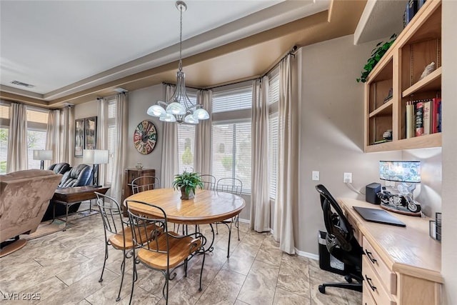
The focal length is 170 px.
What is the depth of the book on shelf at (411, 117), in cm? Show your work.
Edges: (410, 101), (410, 137)
Real size ~ 27.3 cm
Apparent size = 137 - 101 = 36 px
Depth = focal length * real size / apparent size = 170 * 27.3 / 36 = 128.9 cm
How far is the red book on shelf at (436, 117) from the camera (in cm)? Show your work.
Edges: (436, 97), (436, 132)
Real size ~ 22.3 cm
Apparent size = 132 - 97 = 35 px
Depth = focal length * real size / apparent size = 170 * 22.3 / 35 = 108.3 cm
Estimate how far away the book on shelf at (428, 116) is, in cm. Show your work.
Edges: (428, 101), (427, 134)
Real size ~ 22.2 cm
Apparent size = sqrt((428 - 427)**2 + (134 - 101)**2) = 33 px
Depth = focal length * real size / apparent size = 170 * 22.2 / 33 = 114.4 cm
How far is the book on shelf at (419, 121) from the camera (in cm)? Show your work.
Edges: (419, 102), (419, 136)
Real size ~ 24.1 cm
Apparent size = 136 - 102 = 34 px
Depth = focal length * real size / apparent size = 170 * 24.1 / 34 = 120.5 cm
